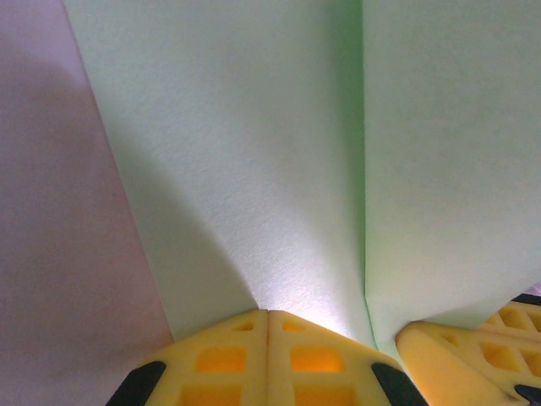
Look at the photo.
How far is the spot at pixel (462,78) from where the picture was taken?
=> approx. 0.072 m
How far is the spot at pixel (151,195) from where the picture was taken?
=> approx. 0.063 m
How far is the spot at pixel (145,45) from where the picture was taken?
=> approx. 0.054 m
